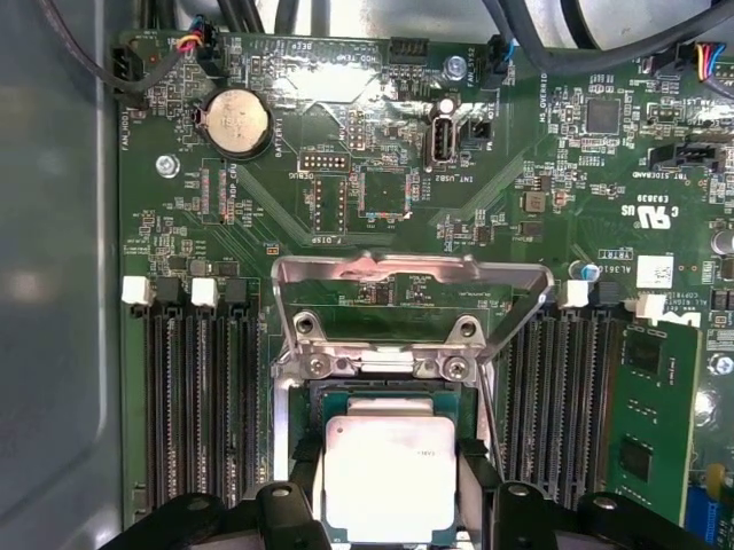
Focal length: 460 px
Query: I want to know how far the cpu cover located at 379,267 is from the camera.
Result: The camera is separated from the cpu cover located at 379,267 by 15.5 cm.
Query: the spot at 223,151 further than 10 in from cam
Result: no
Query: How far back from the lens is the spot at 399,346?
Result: Measured from the camera, the spot at 399,346 is 15.4 cm away.
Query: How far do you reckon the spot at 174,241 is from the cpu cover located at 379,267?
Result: A straight line from the spot at 174,241 to the cpu cover located at 379,267 would be 6.9 cm long.
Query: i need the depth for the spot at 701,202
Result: The spot at 701,202 sits 15.8 cm from the camera.
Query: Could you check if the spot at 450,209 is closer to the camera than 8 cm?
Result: no
